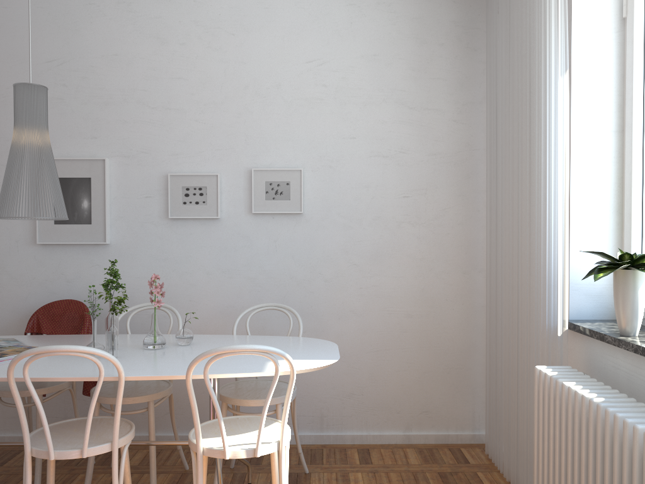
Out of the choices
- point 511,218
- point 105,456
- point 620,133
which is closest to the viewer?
point 620,133

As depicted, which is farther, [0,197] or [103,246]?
[103,246]

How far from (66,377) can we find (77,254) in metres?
1.57

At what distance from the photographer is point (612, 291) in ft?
7.85

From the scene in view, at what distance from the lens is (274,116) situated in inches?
136

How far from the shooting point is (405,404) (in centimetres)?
350

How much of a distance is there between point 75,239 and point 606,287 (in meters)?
2.92

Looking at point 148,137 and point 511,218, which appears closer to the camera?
point 511,218

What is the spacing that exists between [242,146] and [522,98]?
1.65 meters

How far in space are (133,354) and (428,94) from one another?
7.50ft

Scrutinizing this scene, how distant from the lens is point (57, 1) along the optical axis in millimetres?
3428

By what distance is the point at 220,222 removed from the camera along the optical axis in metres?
3.47

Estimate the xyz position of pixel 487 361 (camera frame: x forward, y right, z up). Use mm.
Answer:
(3285, 973, -645)

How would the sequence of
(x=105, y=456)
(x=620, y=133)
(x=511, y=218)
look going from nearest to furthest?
1. (x=620, y=133)
2. (x=511, y=218)
3. (x=105, y=456)

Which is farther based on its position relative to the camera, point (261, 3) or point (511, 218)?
point (261, 3)

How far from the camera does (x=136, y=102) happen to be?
3.45m

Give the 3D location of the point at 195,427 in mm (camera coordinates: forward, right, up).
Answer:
(2040, -464, -642)

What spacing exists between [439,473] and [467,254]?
1.30m

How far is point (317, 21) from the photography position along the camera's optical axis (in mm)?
3444

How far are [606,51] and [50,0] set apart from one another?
10.3ft

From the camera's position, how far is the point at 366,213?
347cm

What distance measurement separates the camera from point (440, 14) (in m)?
3.45

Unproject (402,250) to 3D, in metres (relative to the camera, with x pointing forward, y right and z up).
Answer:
(3.48, 0.50, 0.01)
